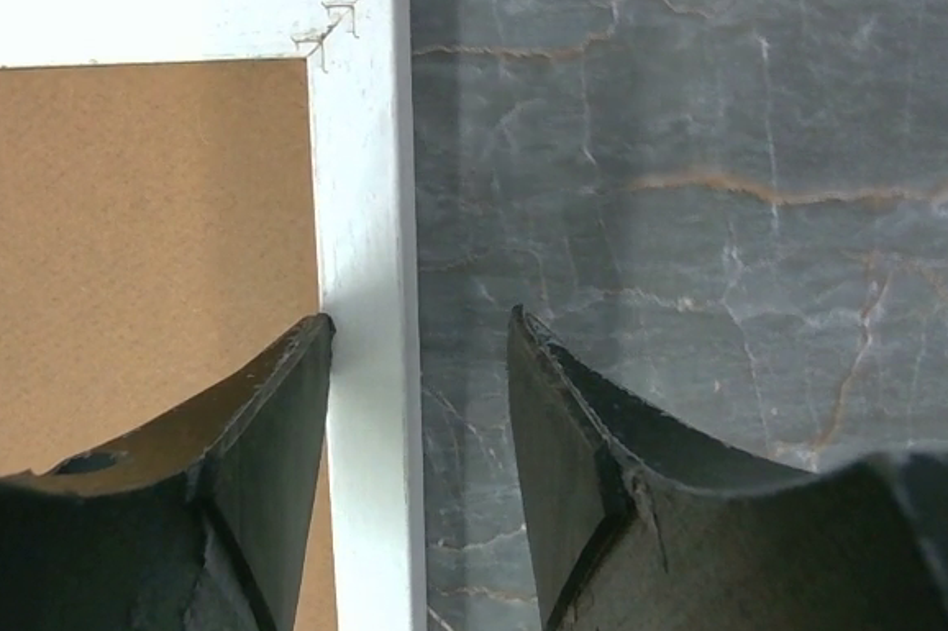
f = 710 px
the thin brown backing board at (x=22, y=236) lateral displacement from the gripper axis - left 9.4 centimetres
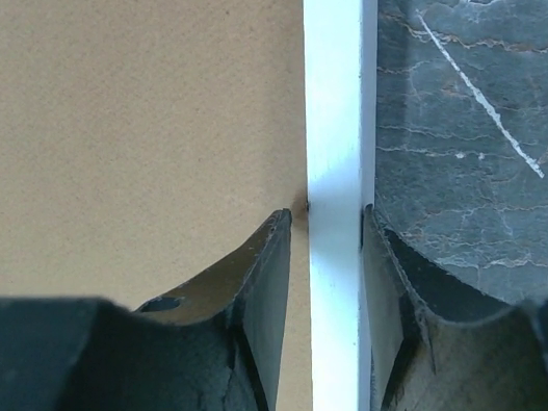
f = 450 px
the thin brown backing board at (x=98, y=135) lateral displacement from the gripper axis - left 9.2 centimetres
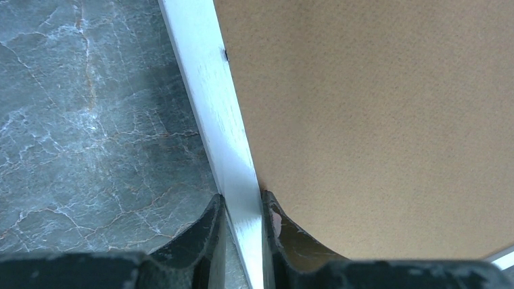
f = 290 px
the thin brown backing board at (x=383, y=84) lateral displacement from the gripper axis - right 7.4 centimetres
